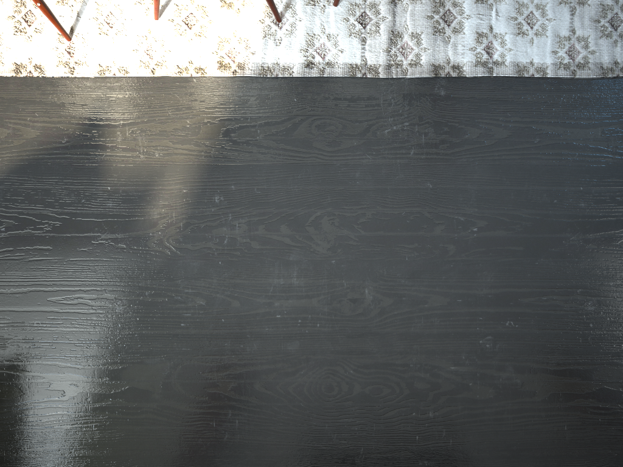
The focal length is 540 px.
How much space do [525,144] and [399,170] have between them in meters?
0.41

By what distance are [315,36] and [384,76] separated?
10.0 inches

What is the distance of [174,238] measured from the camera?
1.71 meters

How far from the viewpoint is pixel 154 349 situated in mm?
1713

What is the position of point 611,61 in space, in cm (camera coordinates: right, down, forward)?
(95, -54, 171)

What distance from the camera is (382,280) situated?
1713 mm

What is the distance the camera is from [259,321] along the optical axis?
1713 millimetres

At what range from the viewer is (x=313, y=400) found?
1.71 m

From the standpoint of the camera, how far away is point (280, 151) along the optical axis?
171 cm

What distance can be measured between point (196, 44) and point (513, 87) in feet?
3.32

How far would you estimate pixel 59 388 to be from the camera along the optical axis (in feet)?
5.62

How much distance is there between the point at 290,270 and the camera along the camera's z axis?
1714 mm

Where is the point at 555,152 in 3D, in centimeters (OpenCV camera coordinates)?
(78, -26, 171)

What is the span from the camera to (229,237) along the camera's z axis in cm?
171

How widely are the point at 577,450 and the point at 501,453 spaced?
0.24m

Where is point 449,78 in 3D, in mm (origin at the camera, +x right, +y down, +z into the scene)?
(438, -492, 1713)

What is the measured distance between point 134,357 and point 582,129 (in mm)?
1595

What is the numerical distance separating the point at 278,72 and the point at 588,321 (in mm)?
1262
